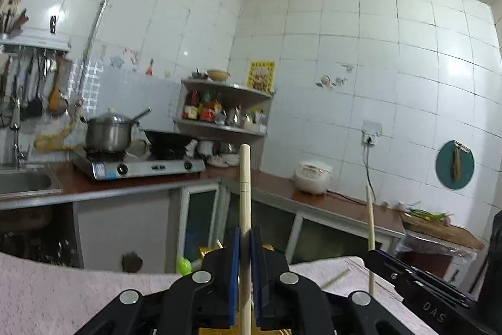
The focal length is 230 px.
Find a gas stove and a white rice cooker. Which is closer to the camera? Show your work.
Gas stove: at (115, 165), depth ≈ 89.0 cm
White rice cooker: at (312, 174), depth ≈ 135.1 cm
Depths: 89.0 < 135.1
Answer: gas stove
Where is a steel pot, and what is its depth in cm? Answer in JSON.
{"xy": [109, 132], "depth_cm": 92.6}
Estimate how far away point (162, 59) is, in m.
1.455
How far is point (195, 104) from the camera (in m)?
1.717
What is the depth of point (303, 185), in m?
1.391
